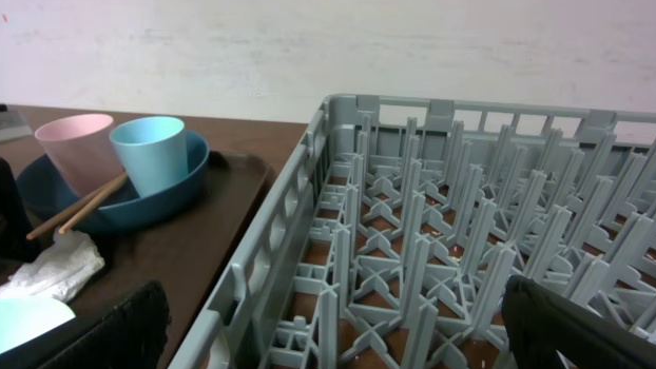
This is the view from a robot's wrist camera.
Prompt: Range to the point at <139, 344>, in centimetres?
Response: 8.3

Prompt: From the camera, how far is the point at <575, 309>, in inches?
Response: 2.8

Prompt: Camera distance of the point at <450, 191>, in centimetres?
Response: 40.2

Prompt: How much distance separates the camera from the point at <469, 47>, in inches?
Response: 20.3

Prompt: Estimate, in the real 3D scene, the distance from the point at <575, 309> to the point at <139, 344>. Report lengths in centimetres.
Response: 10.0

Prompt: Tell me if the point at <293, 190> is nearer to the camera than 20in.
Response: yes

